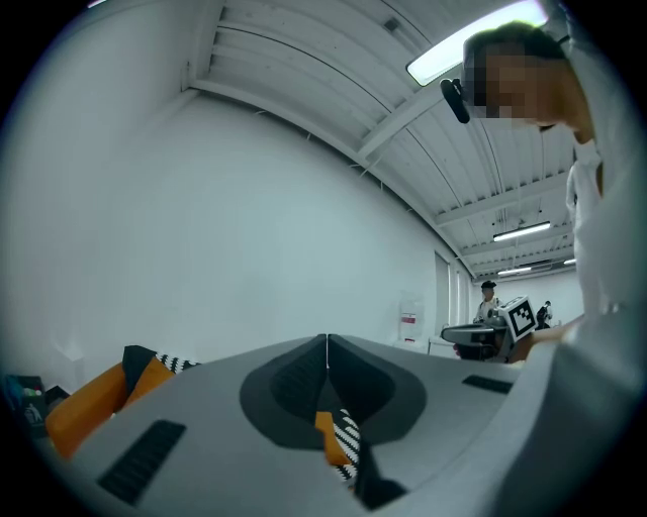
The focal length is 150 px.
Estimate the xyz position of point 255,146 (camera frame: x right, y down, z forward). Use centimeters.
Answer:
(-60.2, -99.3, 108.3)

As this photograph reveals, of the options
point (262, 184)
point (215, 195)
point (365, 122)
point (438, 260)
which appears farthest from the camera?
point (438, 260)

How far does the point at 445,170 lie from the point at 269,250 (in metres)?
2.335

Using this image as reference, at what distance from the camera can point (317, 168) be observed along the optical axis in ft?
4.574

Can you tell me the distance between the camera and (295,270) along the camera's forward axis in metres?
1.080

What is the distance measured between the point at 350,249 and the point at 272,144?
48.61 inches

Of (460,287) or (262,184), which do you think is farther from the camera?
(460,287)

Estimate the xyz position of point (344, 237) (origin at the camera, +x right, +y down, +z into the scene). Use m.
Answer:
(0.184, -0.205, 1.378)

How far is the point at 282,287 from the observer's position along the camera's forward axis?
1006 mm

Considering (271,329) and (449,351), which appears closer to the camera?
(271,329)

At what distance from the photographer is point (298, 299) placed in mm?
1047

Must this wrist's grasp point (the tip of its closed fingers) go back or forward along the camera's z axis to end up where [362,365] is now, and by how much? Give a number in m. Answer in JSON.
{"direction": "back", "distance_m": 0.040}

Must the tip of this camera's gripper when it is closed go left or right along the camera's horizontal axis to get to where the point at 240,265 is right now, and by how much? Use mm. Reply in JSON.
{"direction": "left", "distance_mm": 540}

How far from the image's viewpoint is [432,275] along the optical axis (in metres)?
2.277

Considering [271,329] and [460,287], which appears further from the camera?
[460,287]

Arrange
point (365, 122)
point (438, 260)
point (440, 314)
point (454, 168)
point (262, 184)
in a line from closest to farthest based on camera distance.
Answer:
1. point (262, 184)
2. point (365, 122)
3. point (454, 168)
4. point (440, 314)
5. point (438, 260)

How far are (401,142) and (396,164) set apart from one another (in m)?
0.306

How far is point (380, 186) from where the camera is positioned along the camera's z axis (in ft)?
6.251

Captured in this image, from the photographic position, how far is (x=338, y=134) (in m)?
1.363

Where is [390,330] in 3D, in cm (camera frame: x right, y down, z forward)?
(71.7, 76.4, 148.0)

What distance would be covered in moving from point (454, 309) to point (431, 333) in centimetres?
191.8

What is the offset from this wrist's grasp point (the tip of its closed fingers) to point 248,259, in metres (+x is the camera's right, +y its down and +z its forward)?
(-0.500, -0.060, 0.816)

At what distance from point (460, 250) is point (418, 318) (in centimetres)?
322.6

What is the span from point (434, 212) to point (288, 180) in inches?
101.85

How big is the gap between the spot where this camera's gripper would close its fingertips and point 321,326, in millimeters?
1083

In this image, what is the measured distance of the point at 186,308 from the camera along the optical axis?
26.65 inches

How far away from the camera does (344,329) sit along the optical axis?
1186mm
